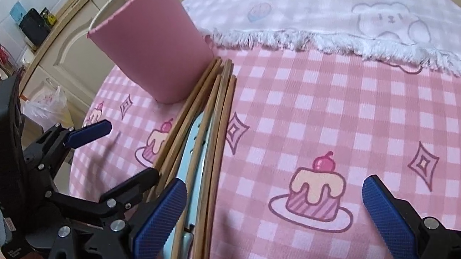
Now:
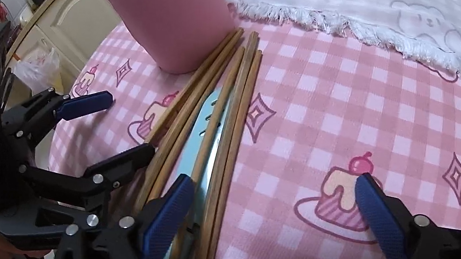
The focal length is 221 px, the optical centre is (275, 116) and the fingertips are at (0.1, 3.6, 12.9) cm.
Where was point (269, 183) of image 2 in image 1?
[247, 186]
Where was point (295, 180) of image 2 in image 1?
[268, 182]
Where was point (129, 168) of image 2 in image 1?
[137, 191]
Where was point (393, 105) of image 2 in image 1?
[353, 106]
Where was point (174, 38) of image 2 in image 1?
[161, 75]
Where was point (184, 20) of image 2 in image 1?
[167, 60]
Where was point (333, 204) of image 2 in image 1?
[301, 199]
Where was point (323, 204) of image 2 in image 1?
[292, 199]
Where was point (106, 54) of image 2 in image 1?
[110, 91]
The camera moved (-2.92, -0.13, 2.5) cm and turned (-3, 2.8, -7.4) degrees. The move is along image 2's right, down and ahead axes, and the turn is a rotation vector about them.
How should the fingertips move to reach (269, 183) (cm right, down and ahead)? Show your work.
Match in image 1: (247, 186)
Lens distortion: small
Without the rotation = (247, 186) rotated by (3, -2.8, 7.4) degrees = (228, 169)
Shift in x = 228 − 269 = -41 px
Pixels from centre = 228 − 275 = -47 px
Depth = (focal length × move right − pixels from centre × move ahead) / shift = (221 × (-2.92) − (-47) × 2.5) / (-41) = (-645.32 − (-117.5)) / (-41) = -527.82 / (-41) = 12.9 cm
Right of the camera = (x − centre x) × depth / focal length = (269 − 275) × 12.9 / 221 = -0.4 cm
Down from the camera = (y − centre y) × depth / focal length = (183 − 116) × 12.9 / 221 = 3.9 cm
From the fingertips = (right, down, depth) − fingertips = (-0.4, 3.9, 12.9) − (0.1, 3.6, 12.9) = (-0.5, 0.3, 0.0) cm
Would the fingertips close on that exact spot? yes
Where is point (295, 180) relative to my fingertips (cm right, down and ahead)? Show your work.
Match in image 1: (268, 182)
Lens distortion: small
Without the rotation = (268, 182) rotated by (3, -2.8, 7.4) degrees = (250, 168)
Shift in x = 250 − 295 = -45 px
Pixels from centre = 250 − 275 = -25 px
Depth = (focal length × move right − pixels from centre × move ahead) / shift = (221 × (-2.92) − (-25) × 2.5) / (-45) = (-645.32 − (-62.5)) / (-45) = -582.82 / (-45) = 13.0 cm
Right of the camera ≈ 1.2 cm
Down from the camera ≈ 3.9 cm
From the fingertips = (right, down, depth) − fingertips = (1.2, 3.9, 13.0) − (0.1, 3.6, 12.9) = (1.1, 0.3, 0.1) cm
Would the fingertips close on that exact spot? yes
